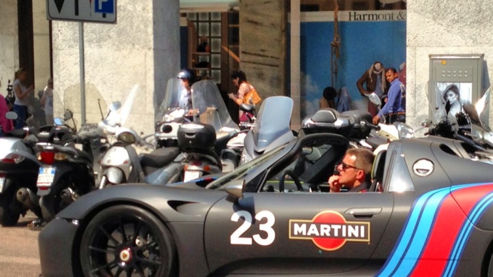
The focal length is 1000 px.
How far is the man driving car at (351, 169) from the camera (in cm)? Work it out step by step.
Opposite edges: (328, 180), (370, 180)
Physical size ≈ 28.4 cm
Apparent size = 370 - 328 = 42 px
Depth = focal length * physical size / apparent size = 1000 * 28.4 / 42 = 676.2 cm
